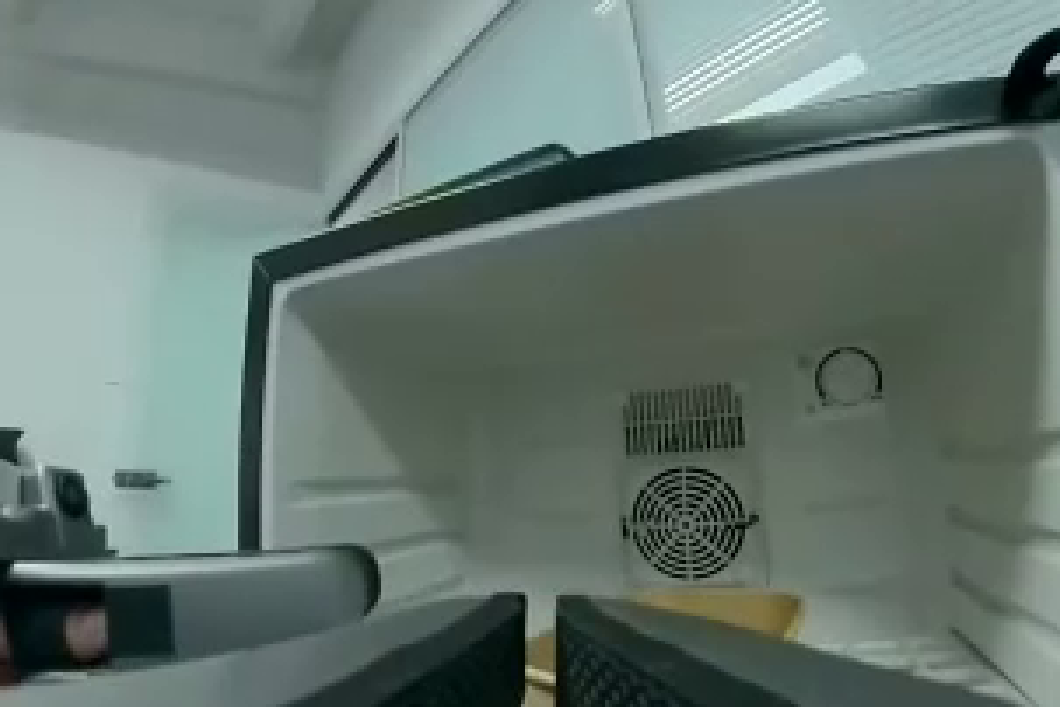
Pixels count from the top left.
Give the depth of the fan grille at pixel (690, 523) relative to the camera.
About 35.3 centimeters
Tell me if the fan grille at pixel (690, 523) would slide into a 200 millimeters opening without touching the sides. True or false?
True
